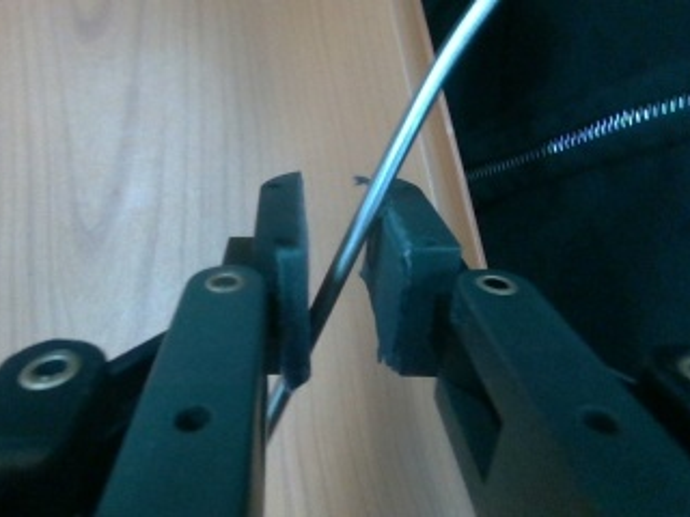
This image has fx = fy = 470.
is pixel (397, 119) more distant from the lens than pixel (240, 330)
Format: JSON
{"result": true}

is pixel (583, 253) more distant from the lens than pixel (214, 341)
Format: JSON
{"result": true}

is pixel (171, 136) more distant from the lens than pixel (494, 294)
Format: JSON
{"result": true}

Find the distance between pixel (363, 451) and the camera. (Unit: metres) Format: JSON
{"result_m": 0.157}

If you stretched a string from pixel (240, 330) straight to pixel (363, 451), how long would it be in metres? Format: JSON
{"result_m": 0.111}

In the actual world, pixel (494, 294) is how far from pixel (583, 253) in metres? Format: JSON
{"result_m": 0.135}

